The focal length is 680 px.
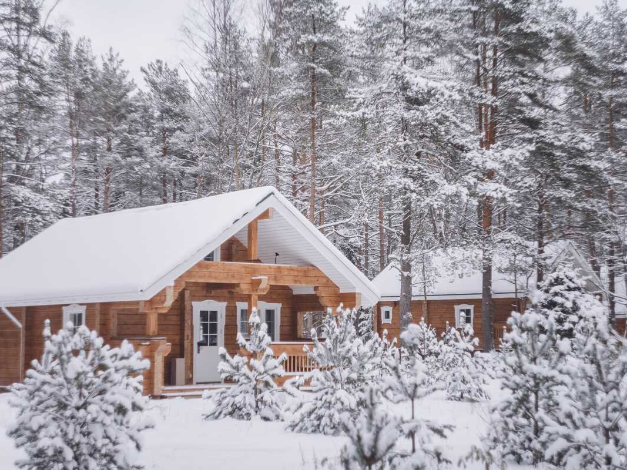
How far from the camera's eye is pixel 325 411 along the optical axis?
11.1 meters

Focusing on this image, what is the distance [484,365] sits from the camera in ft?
57.6

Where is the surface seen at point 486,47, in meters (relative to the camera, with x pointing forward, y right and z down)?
(24.09, 6.15, -6.68)

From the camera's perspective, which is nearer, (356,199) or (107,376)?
(107,376)

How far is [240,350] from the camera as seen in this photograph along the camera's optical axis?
1551 cm

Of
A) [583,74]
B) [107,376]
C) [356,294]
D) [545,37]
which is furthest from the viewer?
[583,74]

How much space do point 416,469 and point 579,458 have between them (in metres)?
1.73

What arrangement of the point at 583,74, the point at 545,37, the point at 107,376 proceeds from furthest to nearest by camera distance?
the point at 583,74, the point at 545,37, the point at 107,376

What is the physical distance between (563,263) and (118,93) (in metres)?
24.2

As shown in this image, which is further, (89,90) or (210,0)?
(89,90)

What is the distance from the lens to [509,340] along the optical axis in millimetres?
7772

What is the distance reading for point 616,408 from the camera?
6518 millimetres

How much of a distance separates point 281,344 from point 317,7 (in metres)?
15.2

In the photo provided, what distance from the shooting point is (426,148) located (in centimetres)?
2423

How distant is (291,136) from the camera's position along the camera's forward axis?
29.7 metres

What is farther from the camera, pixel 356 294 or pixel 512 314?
pixel 356 294

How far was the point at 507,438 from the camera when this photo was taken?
25.9 feet

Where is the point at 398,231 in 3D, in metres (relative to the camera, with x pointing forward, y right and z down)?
(23.78, 2.97, -0.13)

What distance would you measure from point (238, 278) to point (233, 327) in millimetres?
3618

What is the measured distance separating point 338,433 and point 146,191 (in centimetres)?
3160

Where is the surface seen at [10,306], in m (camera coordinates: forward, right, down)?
(18.44, -8.16, 1.92)

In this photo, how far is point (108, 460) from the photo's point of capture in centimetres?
697

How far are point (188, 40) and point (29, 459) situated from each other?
850 inches
